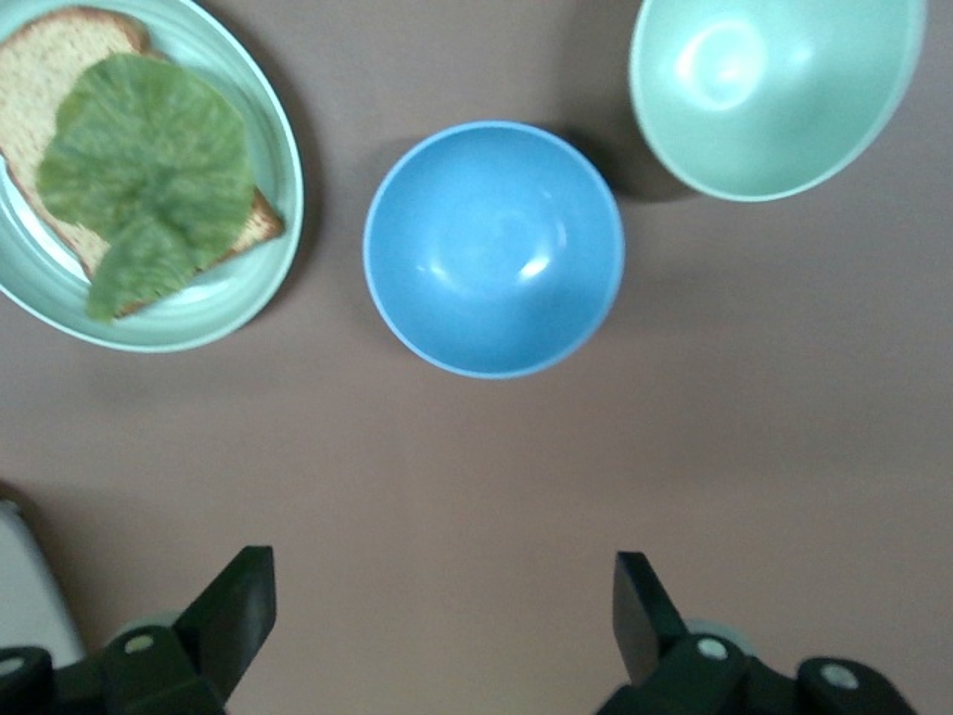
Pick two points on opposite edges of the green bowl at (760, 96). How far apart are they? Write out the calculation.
Actual size: about 13.1 cm
Edge pixels: (632, 100), (900, 100)
Apparent size = 900 - 632 = 268 px
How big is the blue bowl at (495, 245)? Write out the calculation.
Actual size: about 13.5 cm
Edge pixels: (364, 249), (623, 249)
Apparent size = 623 - 364 = 259 px
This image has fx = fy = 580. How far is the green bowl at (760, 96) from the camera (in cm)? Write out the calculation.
Depth = focal length * actual size / apparent size = 580 * 13.1 / 268 = 28.4 cm
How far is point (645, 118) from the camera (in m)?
0.28
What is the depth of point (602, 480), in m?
0.42
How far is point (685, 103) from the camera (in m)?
0.31
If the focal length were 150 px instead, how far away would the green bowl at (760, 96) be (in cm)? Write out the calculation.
Depth = focal length * actual size / apparent size = 150 * 13.1 / 268 = 7.3 cm
